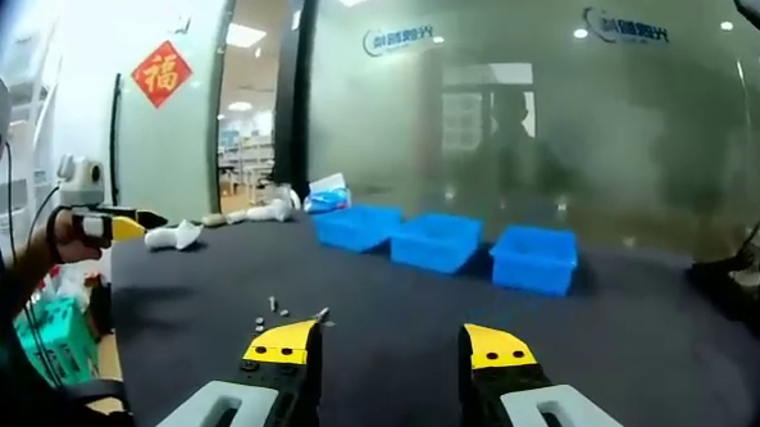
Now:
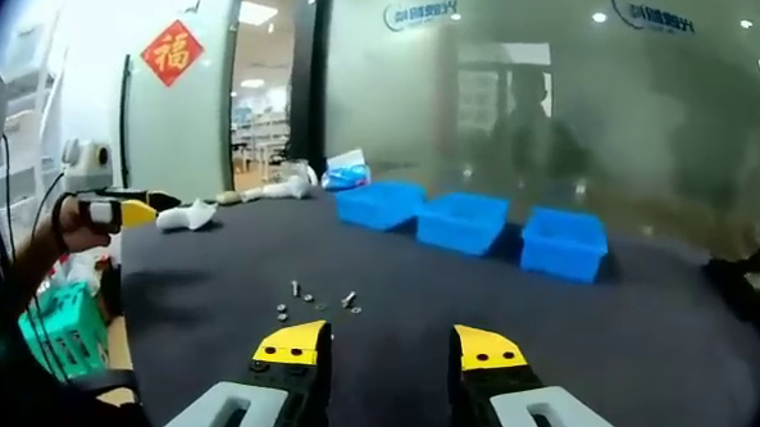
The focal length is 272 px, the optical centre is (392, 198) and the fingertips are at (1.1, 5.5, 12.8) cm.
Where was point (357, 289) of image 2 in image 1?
[332, 304]
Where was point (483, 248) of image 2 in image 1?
[456, 266]
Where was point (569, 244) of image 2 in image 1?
[542, 260]
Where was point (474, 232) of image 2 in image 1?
[447, 252]
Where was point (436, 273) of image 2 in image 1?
[408, 291]
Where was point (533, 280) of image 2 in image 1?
[509, 295]
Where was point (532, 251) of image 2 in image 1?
[506, 268]
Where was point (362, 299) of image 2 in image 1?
[336, 315]
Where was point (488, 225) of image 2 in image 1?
[461, 244]
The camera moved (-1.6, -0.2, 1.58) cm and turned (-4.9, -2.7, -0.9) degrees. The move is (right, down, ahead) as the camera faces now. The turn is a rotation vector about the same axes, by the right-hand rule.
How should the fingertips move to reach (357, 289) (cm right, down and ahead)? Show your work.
Match in image 1: (332, 304)
Lens distortion: too large to triangulate
Estimated depth: about 28.7 cm
Right of the camera: about -3.9 cm
Down from the camera: about 10.1 cm
Offset = (right, down, depth) - fingertips = (-3.9, 10.1, 28.7) - (1.1, 5.5, 12.8) = (-5.0, 4.6, 15.9) cm
Would closing now pinch that exact spot? no
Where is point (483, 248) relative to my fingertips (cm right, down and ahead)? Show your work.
Match in image 1: (456, 266)
Lens distortion: too large to triangulate
Estimated depth: about 36.5 cm
Right of the camera: about 12.8 cm
Down from the camera: about 7.1 cm
Offset = (right, down, depth) - fingertips = (12.8, 7.1, 36.5) - (1.1, 5.5, 12.8) = (11.7, 1.6, 23.7) cm
Would closing now pinch that exact spot? no
